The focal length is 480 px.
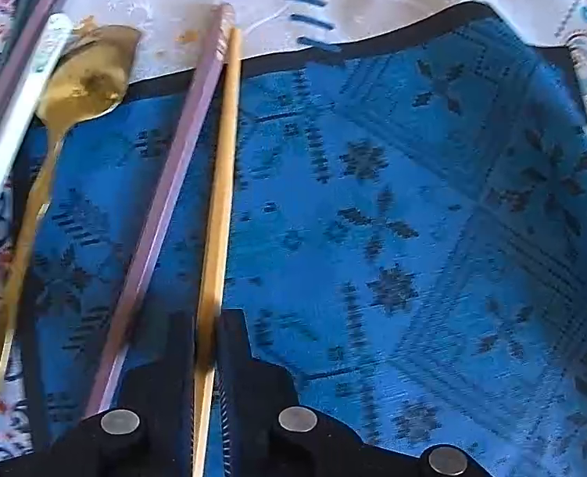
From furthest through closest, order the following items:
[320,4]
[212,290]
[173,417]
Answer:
[320,4] → [212,290] → [173,417]

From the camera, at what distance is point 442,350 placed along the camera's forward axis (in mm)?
128

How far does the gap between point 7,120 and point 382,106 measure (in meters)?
0.115

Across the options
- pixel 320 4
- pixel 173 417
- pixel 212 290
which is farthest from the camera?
pixel 320 4

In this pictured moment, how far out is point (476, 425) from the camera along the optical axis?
0.123 m

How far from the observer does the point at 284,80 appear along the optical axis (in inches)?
5.69

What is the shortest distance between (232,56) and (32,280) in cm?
9.4

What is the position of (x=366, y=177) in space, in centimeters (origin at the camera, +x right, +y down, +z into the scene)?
(2.1, -1.7, 13.8)

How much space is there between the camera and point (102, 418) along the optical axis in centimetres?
7.5

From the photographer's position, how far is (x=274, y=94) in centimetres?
14.4

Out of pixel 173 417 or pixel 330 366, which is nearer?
pixel 173 417

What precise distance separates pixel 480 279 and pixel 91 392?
11.5 centimetres

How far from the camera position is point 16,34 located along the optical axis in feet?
0.472

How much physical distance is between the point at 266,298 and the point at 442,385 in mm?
55

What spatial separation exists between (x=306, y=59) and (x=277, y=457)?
11.7cm

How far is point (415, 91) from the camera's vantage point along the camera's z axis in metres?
0.144

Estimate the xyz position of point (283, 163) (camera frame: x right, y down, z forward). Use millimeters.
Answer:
(-3, -21, 139)

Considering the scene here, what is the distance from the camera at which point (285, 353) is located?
0.417 feet

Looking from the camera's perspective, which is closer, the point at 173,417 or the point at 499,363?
the point at 173,417

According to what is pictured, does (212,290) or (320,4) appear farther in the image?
(320,4)

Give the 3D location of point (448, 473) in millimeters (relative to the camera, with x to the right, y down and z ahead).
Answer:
(27, 38, 71)

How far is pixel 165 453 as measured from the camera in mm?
73

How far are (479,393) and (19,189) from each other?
0.501ft
